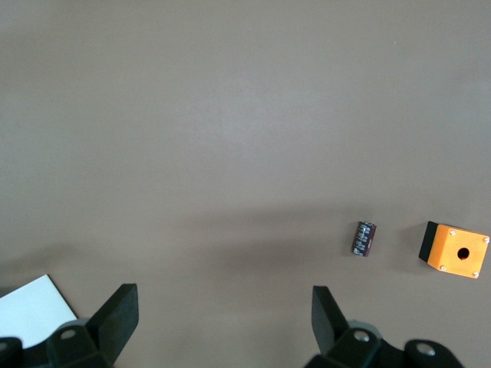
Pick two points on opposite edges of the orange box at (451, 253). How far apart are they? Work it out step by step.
Real size: about 8.1 cm
Opposite edges: (447, 272), (459, 228)
Size in the image = sqrt((459 - 447)^2 + (272 - 228)^2) = 46 px
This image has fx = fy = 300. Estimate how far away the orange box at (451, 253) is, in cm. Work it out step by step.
Distance from the camera = focal length * real size / size in the image = 300 * 8.1 / 46 = 52.8 cm
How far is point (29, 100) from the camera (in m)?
0.570
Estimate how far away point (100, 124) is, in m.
0.571
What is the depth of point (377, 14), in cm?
53.5
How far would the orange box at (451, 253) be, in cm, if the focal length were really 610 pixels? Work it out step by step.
Distance from the camera = focal length * real size / size in the image = 610 * 8.1 / 46 = 107.4 cm
